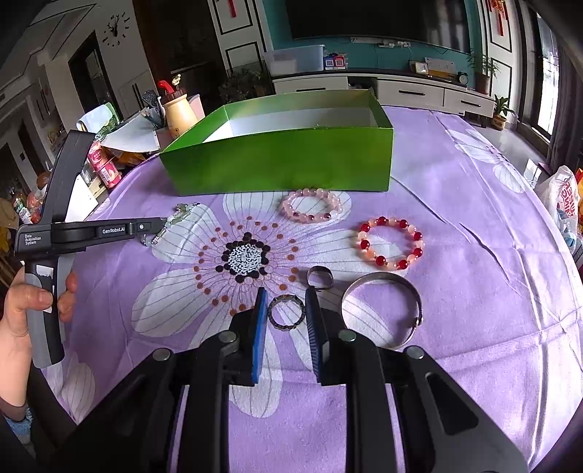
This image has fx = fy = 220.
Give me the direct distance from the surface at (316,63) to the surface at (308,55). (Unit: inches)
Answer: 3.6 inches
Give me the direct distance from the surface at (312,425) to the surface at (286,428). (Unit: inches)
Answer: 0.6 inches
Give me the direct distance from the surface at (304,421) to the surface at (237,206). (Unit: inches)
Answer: 8.6 inches
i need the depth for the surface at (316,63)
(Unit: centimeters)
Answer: 135.7 centimeters
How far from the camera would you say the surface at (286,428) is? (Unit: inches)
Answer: 3.8 inches
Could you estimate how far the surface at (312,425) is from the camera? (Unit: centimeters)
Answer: 9.6 centimeters
